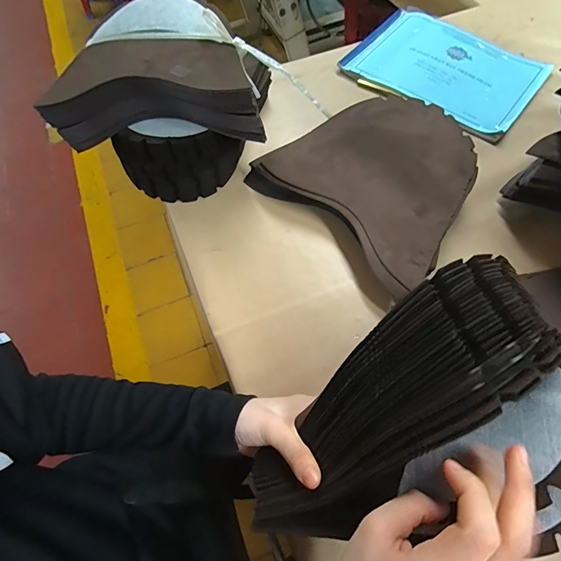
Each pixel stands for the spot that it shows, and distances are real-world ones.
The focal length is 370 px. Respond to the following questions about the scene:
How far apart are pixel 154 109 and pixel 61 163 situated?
1.339 metres

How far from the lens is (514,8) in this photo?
0.715 metres

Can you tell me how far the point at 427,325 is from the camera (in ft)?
0.834

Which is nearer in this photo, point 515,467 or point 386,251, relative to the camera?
point 515,467

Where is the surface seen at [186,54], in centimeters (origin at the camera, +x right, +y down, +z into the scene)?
(-11.4, -27.6, 45.5)

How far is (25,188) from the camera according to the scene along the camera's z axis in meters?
1.514

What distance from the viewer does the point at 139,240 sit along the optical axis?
1392 mm

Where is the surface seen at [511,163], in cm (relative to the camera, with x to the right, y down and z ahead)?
(33.3, -16.8, 53.6)

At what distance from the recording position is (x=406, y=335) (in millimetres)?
260

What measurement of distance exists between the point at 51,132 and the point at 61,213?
0.358 m

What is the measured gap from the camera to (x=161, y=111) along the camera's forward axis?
1.583 ft

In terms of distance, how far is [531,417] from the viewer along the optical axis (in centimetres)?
24.3

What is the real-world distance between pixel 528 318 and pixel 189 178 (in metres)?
0.412

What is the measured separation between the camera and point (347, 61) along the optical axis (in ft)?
2.101

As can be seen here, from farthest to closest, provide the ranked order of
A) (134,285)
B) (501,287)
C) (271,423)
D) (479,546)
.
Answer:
1. (134,285)
2. (271,423)
3. (501,287)
4. (479,546)

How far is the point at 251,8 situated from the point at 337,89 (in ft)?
4.720

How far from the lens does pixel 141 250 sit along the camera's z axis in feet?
4.489

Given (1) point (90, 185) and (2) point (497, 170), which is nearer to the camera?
(2) point (497, 170)

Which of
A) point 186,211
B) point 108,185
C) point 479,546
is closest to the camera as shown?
point 479,546

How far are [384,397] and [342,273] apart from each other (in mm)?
230

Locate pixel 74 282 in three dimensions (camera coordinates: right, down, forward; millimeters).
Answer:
(-755, 6, 1367)

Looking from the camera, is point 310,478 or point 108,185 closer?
point 310,478

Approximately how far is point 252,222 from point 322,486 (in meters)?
0.337
